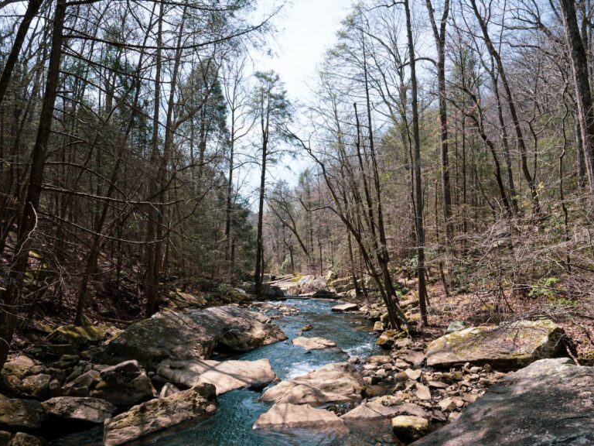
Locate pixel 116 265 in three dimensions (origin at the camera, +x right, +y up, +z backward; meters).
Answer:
(-1.87, -0.45, -3.72)

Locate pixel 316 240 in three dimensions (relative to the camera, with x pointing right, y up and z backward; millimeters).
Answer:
(1924, -1743, -36213)

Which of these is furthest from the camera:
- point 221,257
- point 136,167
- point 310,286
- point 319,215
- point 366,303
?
point 319,215

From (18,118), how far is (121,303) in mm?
5839

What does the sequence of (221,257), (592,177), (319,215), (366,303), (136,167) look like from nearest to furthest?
1. (136,167)
2. (592,177)
3. (366,303)
4. (221,257)
5. (319,215)

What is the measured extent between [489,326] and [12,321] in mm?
8095

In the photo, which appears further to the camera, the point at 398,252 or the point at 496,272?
the point at 398,252

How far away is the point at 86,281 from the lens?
7697mm

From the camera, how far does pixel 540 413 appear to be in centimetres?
360

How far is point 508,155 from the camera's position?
34.9 feet

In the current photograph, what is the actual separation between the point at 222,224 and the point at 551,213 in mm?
17569

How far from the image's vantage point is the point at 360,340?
32.6ft

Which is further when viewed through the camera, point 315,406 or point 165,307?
point 165,307

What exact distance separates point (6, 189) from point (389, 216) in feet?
45.1

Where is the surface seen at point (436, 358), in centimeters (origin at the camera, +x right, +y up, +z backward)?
(269, -263, -710)

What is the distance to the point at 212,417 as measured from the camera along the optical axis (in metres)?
5.29

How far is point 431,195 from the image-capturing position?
1840cm

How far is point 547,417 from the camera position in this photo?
3473mm

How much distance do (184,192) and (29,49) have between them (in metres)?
4.20

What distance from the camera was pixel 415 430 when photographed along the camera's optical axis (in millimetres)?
4492

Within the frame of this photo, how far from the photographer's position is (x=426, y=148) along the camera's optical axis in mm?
14938

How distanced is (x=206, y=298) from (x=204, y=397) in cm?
1084

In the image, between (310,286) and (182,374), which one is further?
(310,286)
